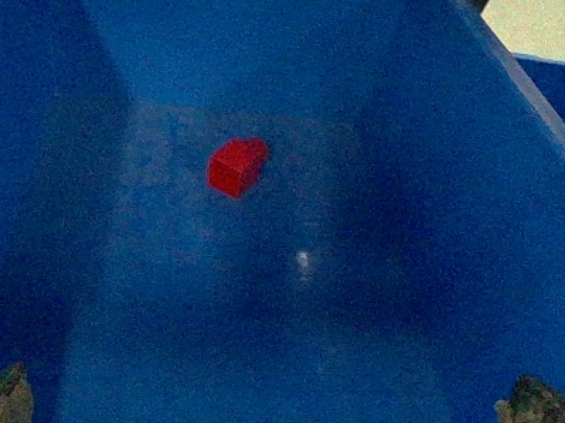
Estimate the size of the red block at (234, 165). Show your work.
Actual size ≈ 5.6 cm
Endpoints: (222, 194), (248, 137)
Apparent size = √((248 − 222)² + (194 − 137)²) = 63 px
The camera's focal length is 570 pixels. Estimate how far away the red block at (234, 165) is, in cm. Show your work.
Depth = focal length × actual size ÷ apparent size = 570 × 5.6 ÷ 63 = 50.7 cm
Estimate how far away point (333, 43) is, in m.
0.539
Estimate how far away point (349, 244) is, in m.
0.480
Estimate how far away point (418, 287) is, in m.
0.443
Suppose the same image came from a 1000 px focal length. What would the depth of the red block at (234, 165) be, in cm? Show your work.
Depth = focal length × actual size ÷ apparent size = 1000 × 5.6 ÷ 63 = 88.9 cm
